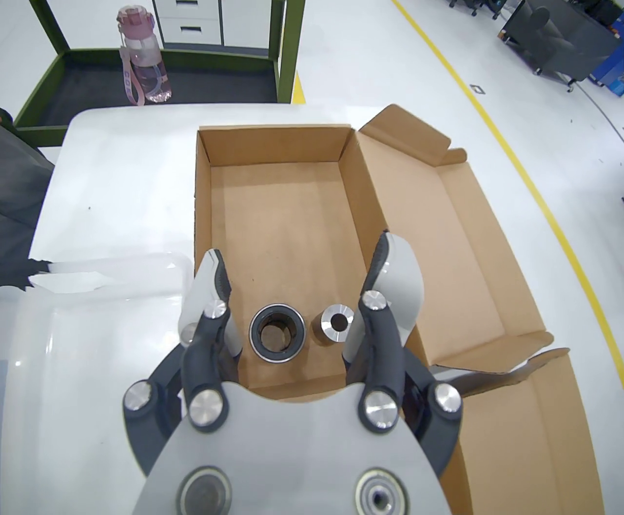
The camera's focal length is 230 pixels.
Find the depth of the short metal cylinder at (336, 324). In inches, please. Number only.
9.6

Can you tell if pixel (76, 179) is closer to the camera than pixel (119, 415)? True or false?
False

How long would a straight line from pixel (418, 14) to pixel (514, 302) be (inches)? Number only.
123.8

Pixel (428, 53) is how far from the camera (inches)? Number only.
71.2

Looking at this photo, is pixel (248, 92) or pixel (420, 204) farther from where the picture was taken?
pixel (248, 92)

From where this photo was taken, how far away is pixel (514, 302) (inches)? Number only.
13.1

